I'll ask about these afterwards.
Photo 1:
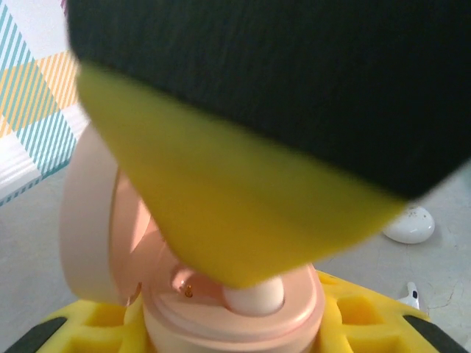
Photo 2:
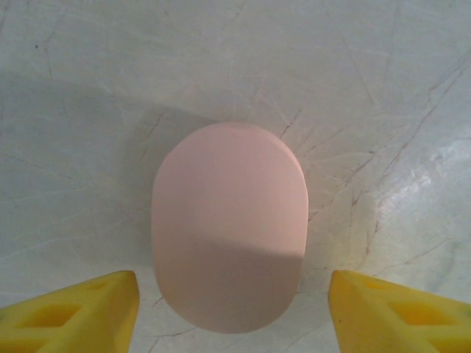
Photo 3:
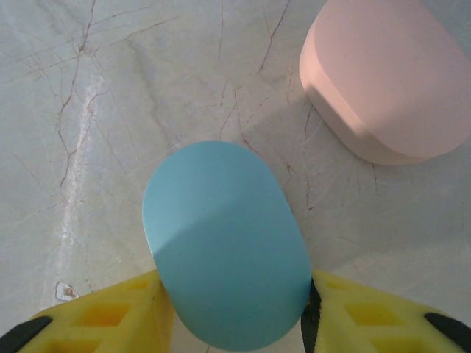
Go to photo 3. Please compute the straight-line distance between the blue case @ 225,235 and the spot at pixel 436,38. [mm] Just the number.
87
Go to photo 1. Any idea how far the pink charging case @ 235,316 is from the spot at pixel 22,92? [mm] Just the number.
562
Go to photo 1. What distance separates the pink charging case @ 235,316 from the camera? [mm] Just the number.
50
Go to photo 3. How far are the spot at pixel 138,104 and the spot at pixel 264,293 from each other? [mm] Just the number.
78
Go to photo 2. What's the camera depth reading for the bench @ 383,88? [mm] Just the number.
84
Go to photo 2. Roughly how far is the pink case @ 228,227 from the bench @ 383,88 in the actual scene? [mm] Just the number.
61
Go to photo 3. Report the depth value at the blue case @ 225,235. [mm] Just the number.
79
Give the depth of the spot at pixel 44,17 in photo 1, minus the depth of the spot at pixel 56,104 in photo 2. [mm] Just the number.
383
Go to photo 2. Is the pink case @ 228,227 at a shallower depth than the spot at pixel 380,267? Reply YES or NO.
YES.
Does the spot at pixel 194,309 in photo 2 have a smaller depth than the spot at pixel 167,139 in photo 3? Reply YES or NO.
YES.
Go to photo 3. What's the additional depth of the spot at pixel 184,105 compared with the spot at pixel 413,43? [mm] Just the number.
21
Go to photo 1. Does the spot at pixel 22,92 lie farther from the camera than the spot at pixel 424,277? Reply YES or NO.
YES.
